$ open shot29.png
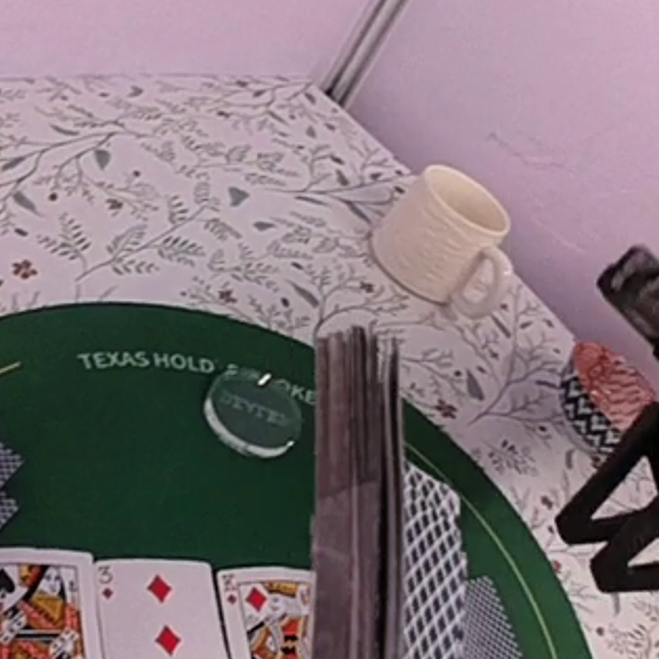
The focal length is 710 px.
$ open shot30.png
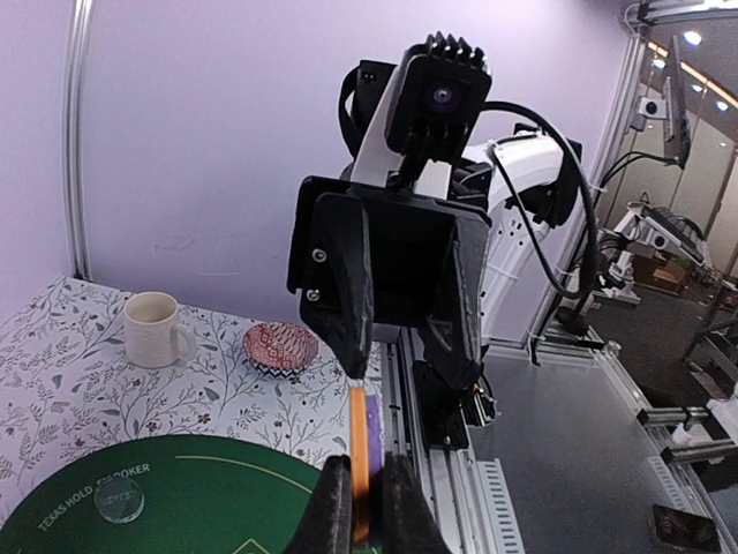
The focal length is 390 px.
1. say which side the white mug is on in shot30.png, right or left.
Left.
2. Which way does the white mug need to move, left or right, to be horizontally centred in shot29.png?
Left.
